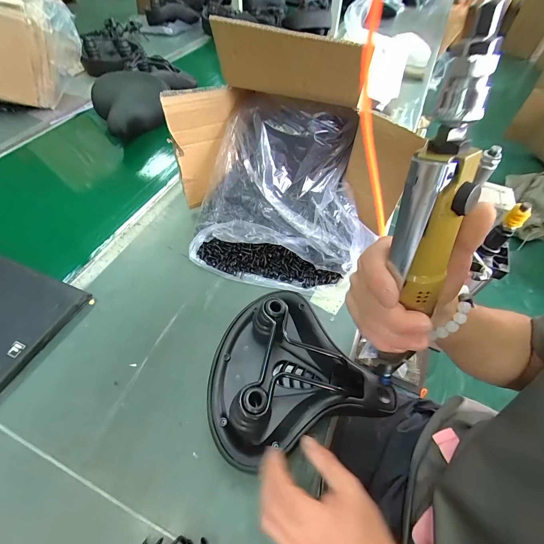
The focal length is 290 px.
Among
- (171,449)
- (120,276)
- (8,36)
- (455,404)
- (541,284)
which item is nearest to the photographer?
(171,449)

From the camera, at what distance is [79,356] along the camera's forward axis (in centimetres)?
46.9

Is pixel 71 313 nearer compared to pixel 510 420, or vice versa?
pixel 510 420

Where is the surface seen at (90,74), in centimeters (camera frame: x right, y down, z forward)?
(-70.9, -76.8, 112.3)

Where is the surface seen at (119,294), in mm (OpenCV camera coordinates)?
(-288, 43, 543)

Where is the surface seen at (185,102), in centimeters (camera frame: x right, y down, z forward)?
(-15.0, -29.4, 49.9)

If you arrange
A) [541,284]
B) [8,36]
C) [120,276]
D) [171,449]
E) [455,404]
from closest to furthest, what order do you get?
[171,449] < [455,404] < [120,276] < [8,36] < [541,284]

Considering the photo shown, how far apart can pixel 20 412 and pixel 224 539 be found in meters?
0.340

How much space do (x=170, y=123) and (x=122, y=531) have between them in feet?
1.985

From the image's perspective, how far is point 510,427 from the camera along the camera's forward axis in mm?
318

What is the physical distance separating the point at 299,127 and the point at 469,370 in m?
0.461

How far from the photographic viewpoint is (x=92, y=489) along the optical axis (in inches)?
14.78

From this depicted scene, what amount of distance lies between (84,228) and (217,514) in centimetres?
123.2

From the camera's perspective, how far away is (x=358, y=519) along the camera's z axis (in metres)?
0.258

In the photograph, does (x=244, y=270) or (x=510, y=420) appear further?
(x=244, y=270)

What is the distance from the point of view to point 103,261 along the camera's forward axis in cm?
58.3

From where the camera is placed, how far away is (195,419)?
422mm

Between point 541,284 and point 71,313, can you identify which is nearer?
point 71,313

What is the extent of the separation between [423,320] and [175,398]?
0.378 meters

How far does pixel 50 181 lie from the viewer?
110.0 cm

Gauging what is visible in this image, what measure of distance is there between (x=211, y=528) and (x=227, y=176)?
56.5 centimetres

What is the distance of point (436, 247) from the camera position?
0.621 ft

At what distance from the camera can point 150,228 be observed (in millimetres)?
641
